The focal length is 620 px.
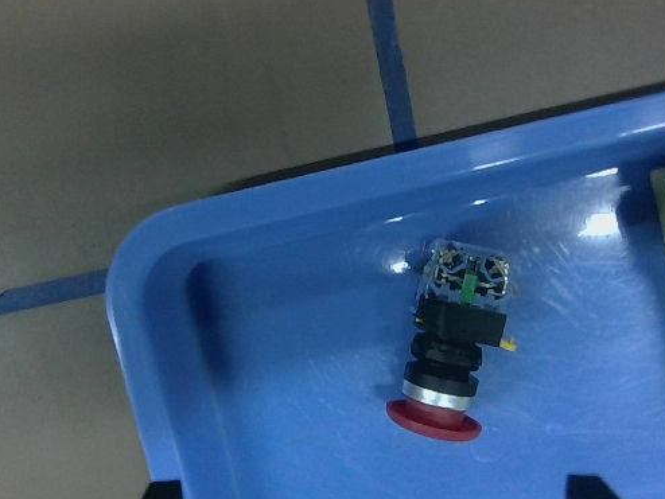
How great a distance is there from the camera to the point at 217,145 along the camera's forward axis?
255mm

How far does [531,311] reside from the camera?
25.9 cm

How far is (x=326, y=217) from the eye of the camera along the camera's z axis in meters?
0.238

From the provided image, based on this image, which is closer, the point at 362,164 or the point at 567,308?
the point at 362,164

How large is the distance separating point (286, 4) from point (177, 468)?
0.612 ft

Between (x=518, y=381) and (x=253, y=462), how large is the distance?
0.383 feet

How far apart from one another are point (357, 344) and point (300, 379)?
1.10 inches

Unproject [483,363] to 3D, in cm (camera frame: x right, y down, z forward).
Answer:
(6.3, 4.8, 26.1)

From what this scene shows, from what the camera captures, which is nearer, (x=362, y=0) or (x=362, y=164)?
(x=362, y=164)

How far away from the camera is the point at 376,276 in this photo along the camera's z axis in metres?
0.257

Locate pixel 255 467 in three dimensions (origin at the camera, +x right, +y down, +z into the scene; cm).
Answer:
(-3.3, 9.3, 26.2)

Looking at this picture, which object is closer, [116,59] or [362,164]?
[362,164]

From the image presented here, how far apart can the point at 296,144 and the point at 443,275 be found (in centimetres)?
7.9

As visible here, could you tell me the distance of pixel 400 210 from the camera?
0.248 metres

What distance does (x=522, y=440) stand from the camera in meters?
0.263

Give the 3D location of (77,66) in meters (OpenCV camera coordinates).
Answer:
(-0.103, -0.074, 0.252)

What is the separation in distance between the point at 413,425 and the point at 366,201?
3.46 inches

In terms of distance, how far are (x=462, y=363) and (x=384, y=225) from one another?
0.063m

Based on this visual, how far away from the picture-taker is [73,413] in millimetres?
262

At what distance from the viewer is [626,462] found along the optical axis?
0.264 metres

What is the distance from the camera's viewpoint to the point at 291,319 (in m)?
0.258
